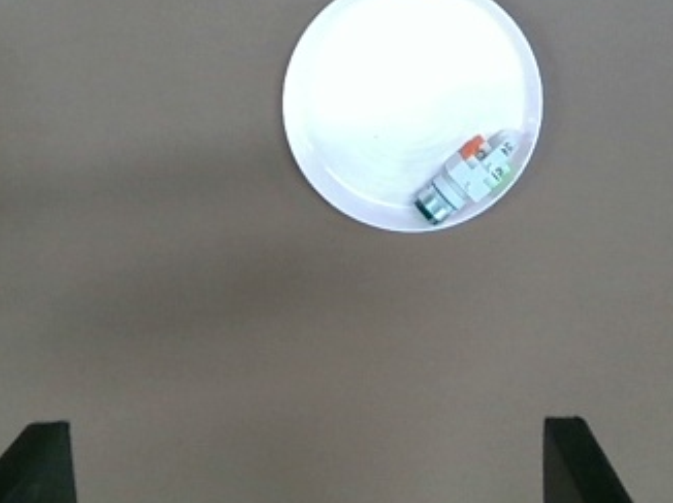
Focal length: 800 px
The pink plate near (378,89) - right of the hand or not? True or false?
true
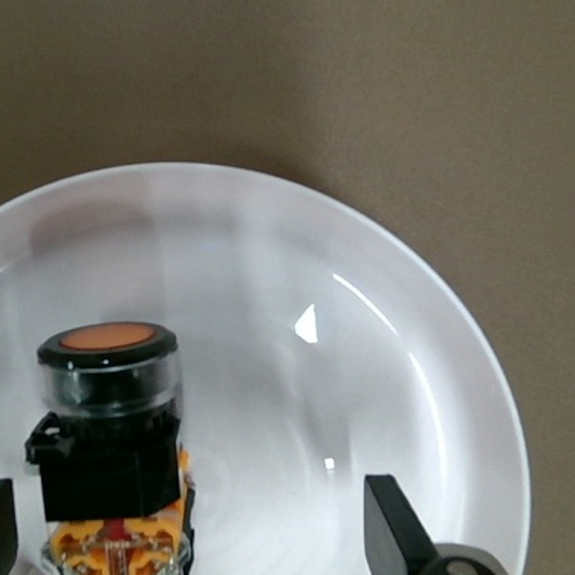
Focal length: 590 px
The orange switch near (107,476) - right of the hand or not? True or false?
false
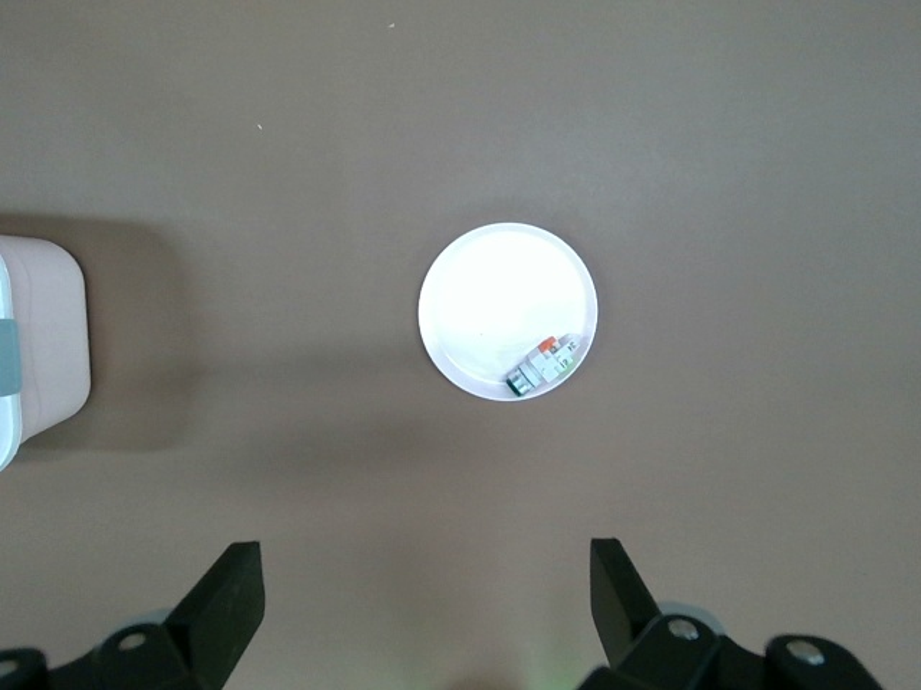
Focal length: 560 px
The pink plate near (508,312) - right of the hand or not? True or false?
true
